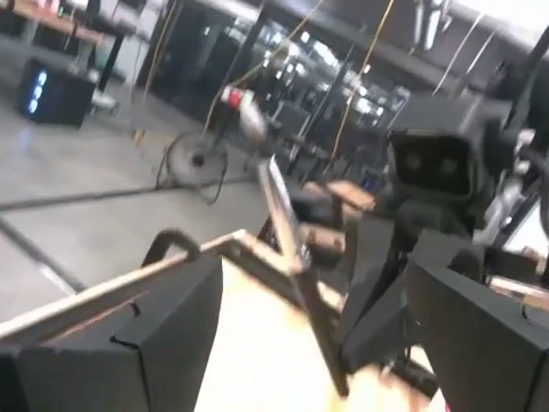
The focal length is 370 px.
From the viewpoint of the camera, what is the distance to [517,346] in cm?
6.2

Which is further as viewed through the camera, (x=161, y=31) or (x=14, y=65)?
(x=161, y=31)

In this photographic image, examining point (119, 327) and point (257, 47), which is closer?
point (119, 327)

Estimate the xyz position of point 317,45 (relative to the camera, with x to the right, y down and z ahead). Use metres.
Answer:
(0.514, -1.918, 4.410)

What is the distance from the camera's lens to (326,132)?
4.527m

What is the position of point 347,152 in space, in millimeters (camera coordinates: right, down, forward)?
(887, -648, 4500)

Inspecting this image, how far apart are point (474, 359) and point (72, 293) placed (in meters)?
1.911

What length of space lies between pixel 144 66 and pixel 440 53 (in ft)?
12.049

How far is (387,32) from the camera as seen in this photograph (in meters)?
4.201

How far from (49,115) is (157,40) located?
1.995 metres

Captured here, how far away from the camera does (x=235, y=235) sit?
35.92 inches

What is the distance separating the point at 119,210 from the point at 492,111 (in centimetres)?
264.1

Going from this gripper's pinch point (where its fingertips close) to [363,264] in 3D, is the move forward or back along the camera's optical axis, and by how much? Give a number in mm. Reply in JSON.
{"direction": "forward", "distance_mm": 79}

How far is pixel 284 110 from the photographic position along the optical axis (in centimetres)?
453.7

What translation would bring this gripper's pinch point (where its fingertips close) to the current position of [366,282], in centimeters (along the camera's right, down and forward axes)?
(3.1, 1.7, 6.9)

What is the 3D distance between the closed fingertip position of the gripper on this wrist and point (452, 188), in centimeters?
12.5

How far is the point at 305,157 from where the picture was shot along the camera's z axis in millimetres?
4530

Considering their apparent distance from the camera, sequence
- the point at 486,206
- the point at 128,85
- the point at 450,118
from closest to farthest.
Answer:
1. the point at 450,118
2. the point at 486,206
3. the point at 128,85

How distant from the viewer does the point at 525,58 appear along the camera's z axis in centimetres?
19.6

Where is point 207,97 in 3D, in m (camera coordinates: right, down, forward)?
(-0.858, -1.390, 4.811)

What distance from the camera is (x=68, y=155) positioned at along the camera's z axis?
2.919 meters

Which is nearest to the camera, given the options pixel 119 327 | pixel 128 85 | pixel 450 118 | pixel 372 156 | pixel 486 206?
pixel 119 327

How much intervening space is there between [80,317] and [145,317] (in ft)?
1.586

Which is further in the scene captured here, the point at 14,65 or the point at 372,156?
the point at 372,156

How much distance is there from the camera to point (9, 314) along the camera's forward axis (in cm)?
144.9

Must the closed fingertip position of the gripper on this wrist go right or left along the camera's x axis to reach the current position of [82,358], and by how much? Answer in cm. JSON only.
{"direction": "left", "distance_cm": 3.6}

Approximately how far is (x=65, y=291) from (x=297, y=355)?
1.442 m
